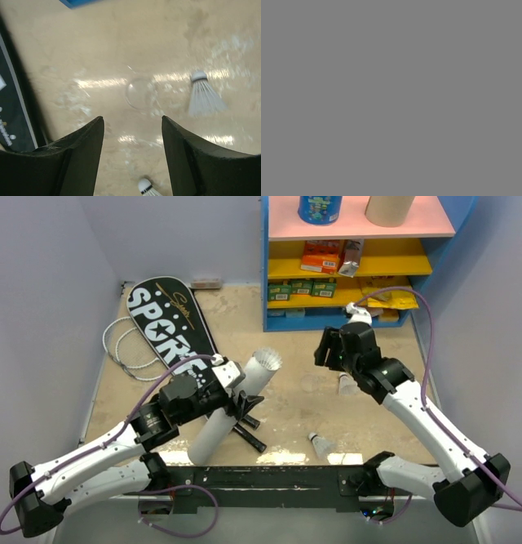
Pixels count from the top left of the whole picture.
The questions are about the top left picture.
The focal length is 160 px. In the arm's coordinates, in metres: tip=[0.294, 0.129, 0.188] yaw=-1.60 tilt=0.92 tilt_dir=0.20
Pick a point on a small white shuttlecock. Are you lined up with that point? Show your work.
Small white shuttlecock: pixel (202, 96)
Where the gripper would land if it went straight down: (158, 110)
Gap right in the image ≈ 0.079 m
Gap up in the image ≈ 0.027 m
Image right, in the arm's axes = (cos(yaw), sin(yaw)) = (cos(-1.60), sin(-1.60)) = (-0.029, -1.000)
Image up, in the arm's axes = (-sin(yaw), cos(yaw)) = (1.000, -0.029)
Move = gap right · image right + gap up · image up = 0.079 · (-0.029, -1.000) + 0.027 · (1.000, -0.029) = (0.025, -0.080) m
Target = tip + move = (0.294, 0.129) + (0.025, -0.080) = (0.319, 0.049) m
Length of the move = √(0.025² + (-0.080)²) = 0.084 m
Lined up (within 0.02 m)? 0.084 ≥ 0.02, so no
